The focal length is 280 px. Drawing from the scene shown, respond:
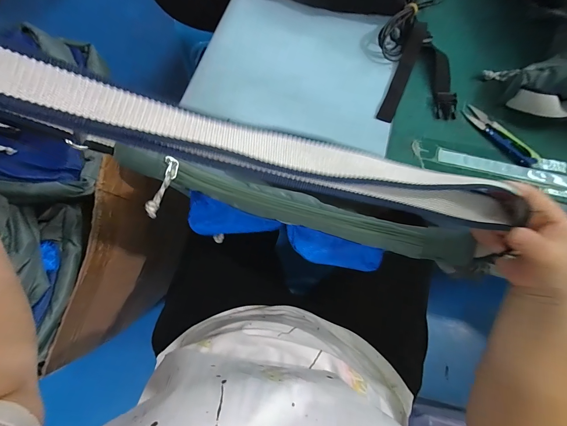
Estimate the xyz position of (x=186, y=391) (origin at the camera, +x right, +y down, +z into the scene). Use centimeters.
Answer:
(-8.0, 14.7, 23.3)

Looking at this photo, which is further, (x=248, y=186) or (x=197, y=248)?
(x=197, y=248)

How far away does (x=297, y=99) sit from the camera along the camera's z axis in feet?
1.52

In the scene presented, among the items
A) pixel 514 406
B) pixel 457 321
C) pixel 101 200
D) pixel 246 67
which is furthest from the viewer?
pixel 457 321

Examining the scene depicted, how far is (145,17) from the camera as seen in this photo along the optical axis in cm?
160.8

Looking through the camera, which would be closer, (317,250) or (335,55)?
(317,250)

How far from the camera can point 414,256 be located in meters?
0.37

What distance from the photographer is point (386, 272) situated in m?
0.56

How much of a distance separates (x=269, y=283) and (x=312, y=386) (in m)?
0.36

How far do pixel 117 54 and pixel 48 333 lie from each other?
163.1 centimetres

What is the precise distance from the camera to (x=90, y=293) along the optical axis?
21.72 inches

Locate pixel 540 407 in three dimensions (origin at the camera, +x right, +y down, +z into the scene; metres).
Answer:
(0.262, 0.198, 0.288)

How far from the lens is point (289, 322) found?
1.415 feet

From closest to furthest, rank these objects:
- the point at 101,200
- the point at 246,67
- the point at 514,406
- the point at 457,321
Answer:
the point at 514,406 → the point at 246,67 → the point at 101,200 → the point at 457,321

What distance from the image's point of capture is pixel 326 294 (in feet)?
1.89

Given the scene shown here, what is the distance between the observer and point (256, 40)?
47.8 cm

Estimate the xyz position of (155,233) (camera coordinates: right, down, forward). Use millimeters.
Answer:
(-340, 54, 750)

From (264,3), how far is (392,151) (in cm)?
35.2

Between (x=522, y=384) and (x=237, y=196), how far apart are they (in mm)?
370

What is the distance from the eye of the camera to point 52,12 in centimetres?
153.6

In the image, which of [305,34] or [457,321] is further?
[457,321]

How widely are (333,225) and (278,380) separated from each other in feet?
0.64

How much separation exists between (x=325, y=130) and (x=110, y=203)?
455 millimetres
